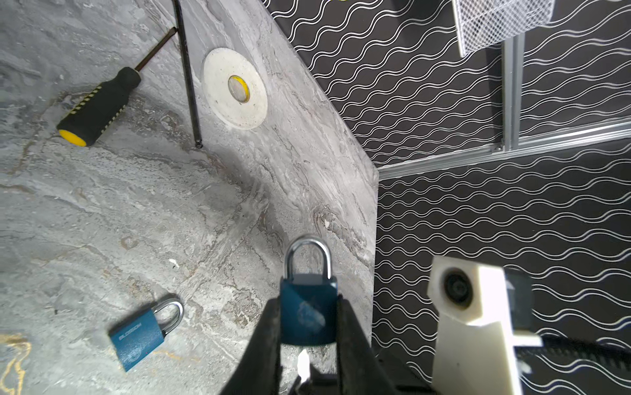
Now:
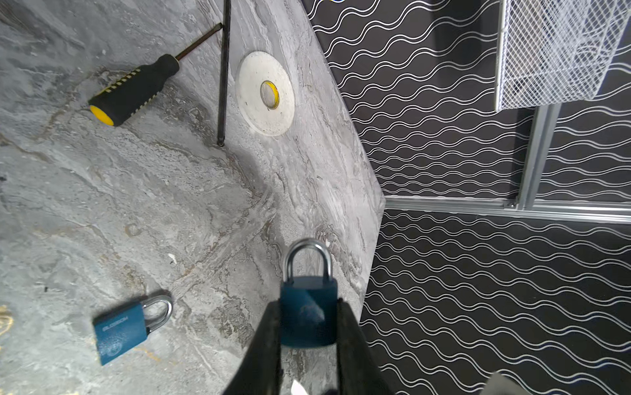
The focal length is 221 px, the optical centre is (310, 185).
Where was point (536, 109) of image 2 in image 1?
[502, 47]
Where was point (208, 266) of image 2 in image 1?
[211, 264]
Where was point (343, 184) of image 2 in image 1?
[331, 164]
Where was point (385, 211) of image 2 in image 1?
[380, 183]
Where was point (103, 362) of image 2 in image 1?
[126, 369]
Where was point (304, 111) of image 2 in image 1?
[278, 99]
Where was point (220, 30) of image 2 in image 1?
[175, 34]
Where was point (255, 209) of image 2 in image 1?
[247, 203]
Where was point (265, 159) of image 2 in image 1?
[247, 153]
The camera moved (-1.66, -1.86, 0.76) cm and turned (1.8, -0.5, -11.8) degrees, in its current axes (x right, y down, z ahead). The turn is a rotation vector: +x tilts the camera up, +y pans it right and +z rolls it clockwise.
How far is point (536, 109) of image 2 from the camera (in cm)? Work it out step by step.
Same point in image 1: (502, 47)
Lens distortion: small, but non-square pixels can throw off triangulation
Estimated depth: about 43.6 cm
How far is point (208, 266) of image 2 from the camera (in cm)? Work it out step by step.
Same point in image 1: (211, 264)
Lens distortion: small
Corrected for the turn = (211, 264) rotated by (-1.8, 0.5, 11.8) degrees = (197, 250)
Shift in y = 250 - 266 = -16 px
Pixels from centre = 250 - 185 = 65 px
Depth = (focal length * move down - pixels from centre * move ahead) / shift = (221 * (-1.86) - 65 * 0.76) / (-16) = (-411.06 - 49.4) / (-16) = -460.46 / (-16) = 28.8 cm
